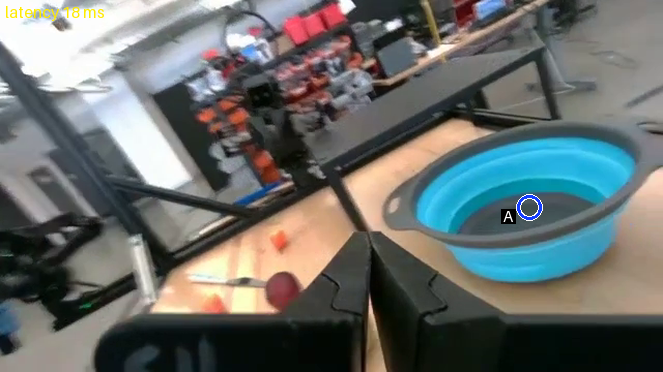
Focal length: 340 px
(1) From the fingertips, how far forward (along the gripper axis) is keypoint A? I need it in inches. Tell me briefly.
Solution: About 9.4 in along the axis.
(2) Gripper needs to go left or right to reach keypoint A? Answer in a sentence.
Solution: That's right.
